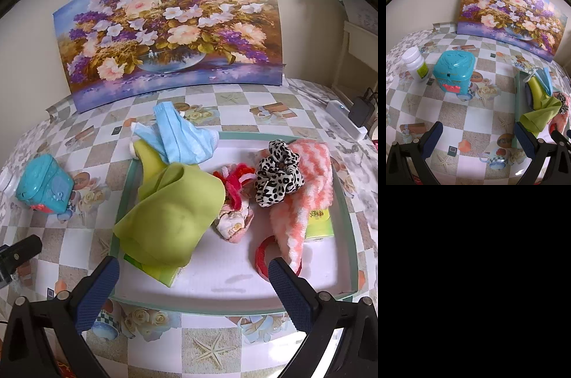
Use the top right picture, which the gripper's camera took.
* **the tray at <517, 102> z distance from camera:** 22 cm
* **depth separation the green cloth at <539, 118> to pixel <542, 60>:** 22 cm
* **nearer item, the teal plastic box at <454, 74> vs pixel <538, 106>:** The teal plastic box at <454, 74>
* **pixel <495, 136> vs pixel <533, 136> farther:** Pixel <495, 136>
* **the white pill bottle at <416, 64> depth from viewpoint:** 17 cm
* **pixel <427, 60> z distance from camera:** 27 cm
